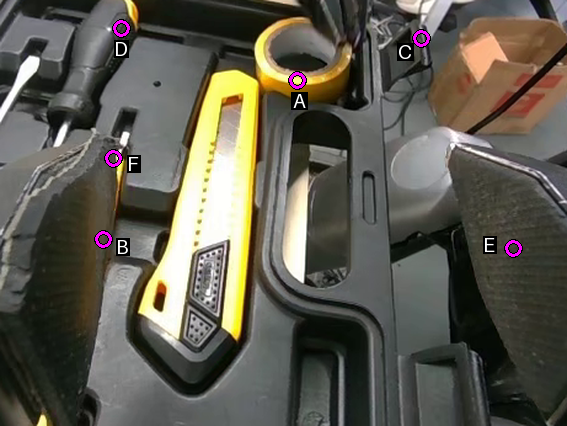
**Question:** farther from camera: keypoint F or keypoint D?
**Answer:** keypoint D

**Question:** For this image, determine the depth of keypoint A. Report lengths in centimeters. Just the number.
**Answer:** 22.0

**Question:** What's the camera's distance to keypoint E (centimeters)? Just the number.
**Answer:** 8.1

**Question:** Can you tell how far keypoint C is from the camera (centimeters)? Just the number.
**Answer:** 23.1

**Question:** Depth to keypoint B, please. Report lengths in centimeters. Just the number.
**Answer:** 8.9

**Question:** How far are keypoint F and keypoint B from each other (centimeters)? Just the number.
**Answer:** 1.8

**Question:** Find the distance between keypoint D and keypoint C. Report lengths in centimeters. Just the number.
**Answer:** 14.4

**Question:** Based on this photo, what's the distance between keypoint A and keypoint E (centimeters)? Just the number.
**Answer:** 15.7

